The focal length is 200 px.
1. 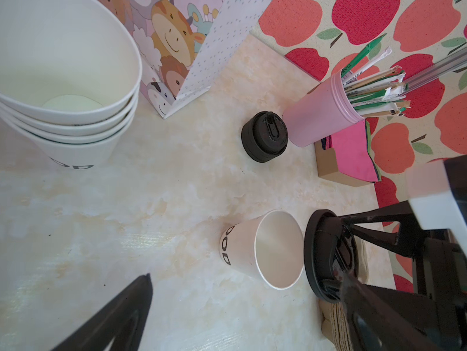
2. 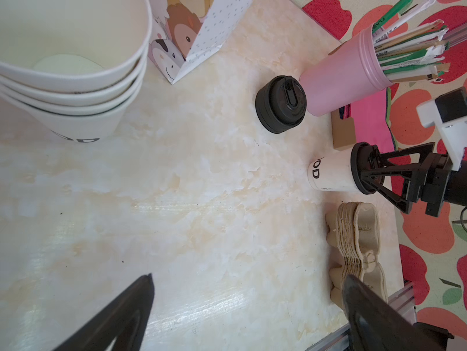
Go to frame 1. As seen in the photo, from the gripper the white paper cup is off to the left.
